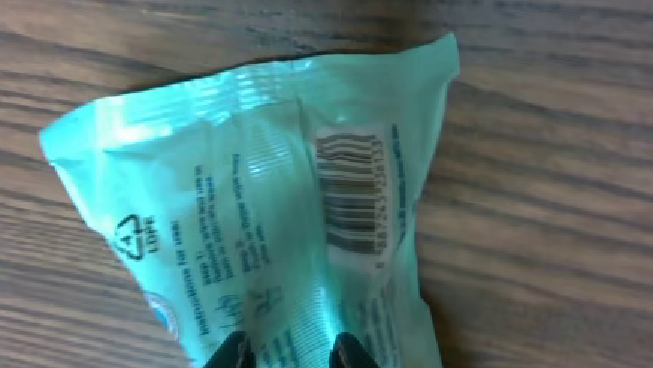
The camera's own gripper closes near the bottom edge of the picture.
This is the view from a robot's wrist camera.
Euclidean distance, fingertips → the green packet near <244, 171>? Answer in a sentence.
Distance is 1.5in.
